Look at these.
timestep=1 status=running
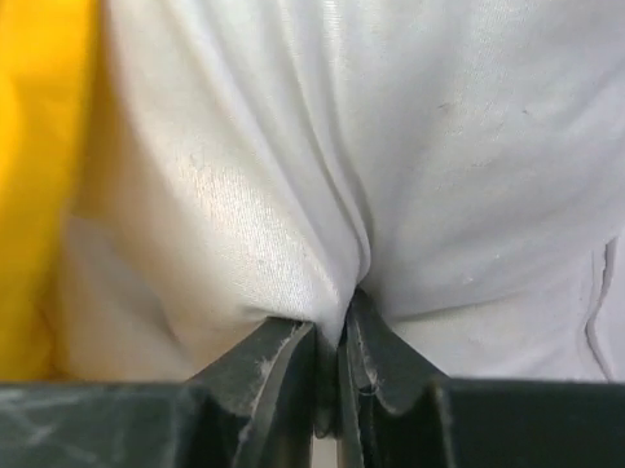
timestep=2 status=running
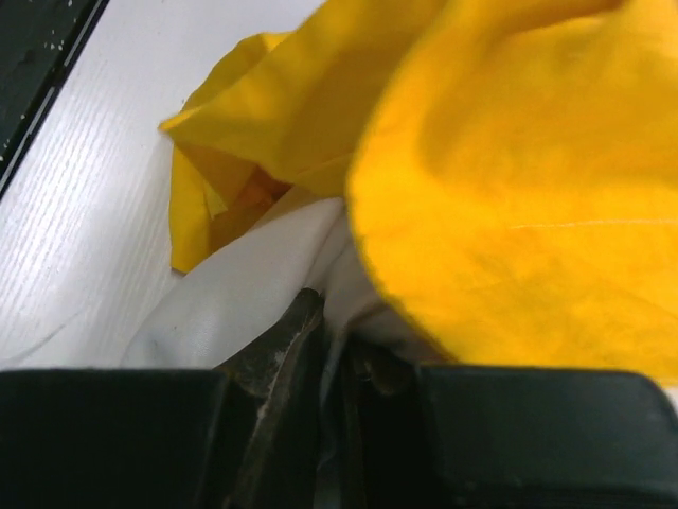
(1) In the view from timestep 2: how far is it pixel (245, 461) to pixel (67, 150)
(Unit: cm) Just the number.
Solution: 29.6
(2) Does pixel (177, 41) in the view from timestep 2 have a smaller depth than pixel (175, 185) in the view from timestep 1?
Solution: no
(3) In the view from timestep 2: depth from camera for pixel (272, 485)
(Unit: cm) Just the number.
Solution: 5.5
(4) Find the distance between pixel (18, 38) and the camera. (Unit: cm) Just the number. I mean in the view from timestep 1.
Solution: 11.9
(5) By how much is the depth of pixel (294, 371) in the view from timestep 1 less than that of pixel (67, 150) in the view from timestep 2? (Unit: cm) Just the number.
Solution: 17.7
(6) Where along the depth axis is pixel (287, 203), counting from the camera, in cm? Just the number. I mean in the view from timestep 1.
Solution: 10.6
